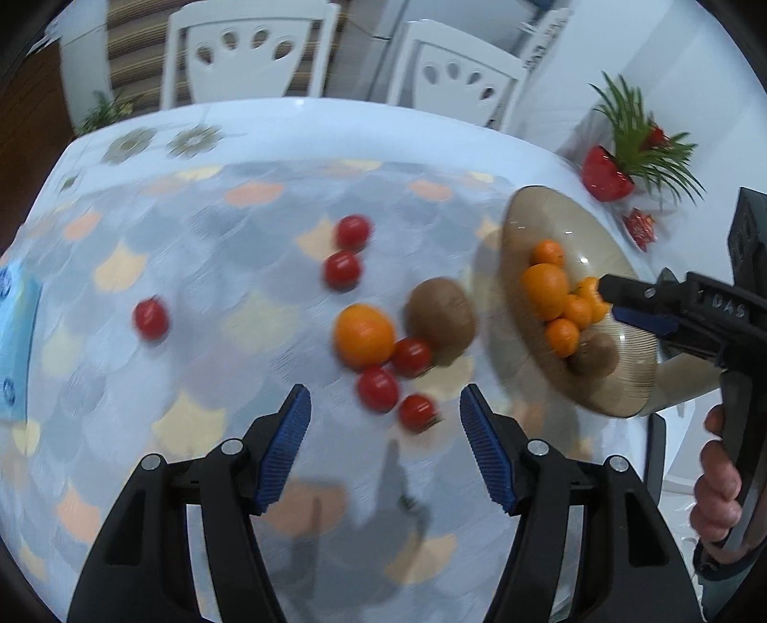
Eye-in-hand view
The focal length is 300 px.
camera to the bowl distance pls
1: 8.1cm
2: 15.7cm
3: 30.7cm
3
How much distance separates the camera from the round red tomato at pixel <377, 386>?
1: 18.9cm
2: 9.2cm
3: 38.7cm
1
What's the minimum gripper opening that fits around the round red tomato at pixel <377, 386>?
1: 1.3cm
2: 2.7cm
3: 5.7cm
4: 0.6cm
2
